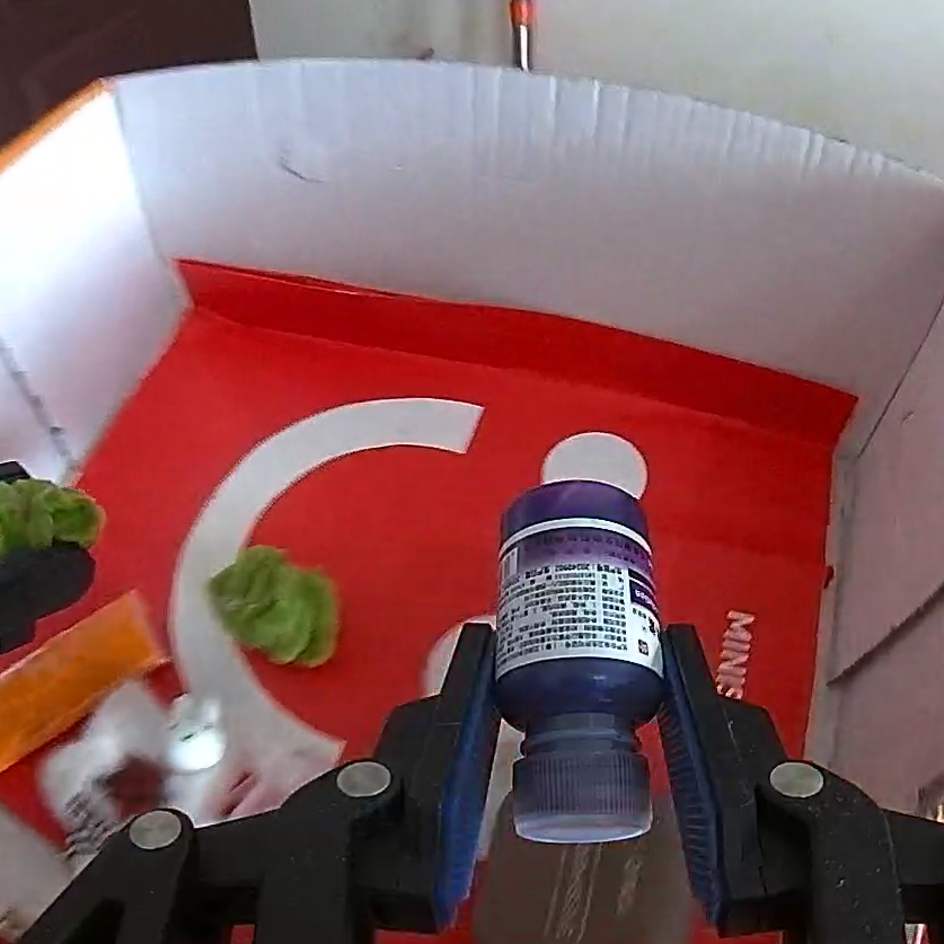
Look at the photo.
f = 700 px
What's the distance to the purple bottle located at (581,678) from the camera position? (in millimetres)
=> About 97 mm
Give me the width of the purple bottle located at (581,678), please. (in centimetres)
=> About 2.5 cm
